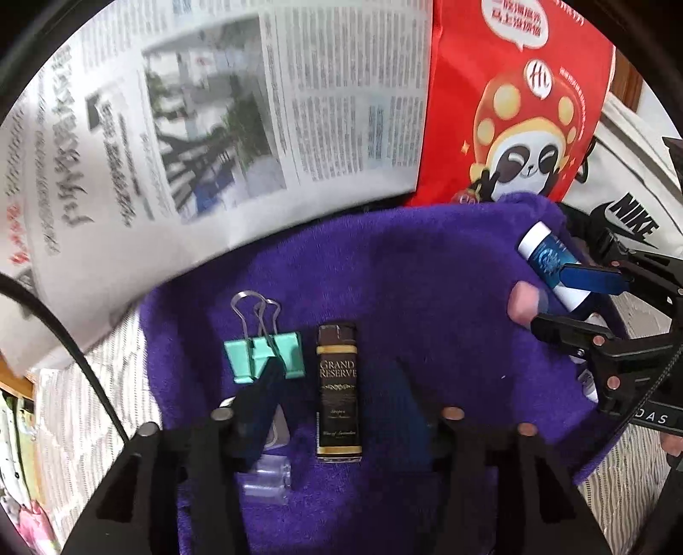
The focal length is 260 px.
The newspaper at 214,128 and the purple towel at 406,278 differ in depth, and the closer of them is the newspaper.
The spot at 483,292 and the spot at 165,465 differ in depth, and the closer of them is the spot at 165,465.
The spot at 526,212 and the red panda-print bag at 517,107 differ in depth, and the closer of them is the red panda-print bag at 517,107.
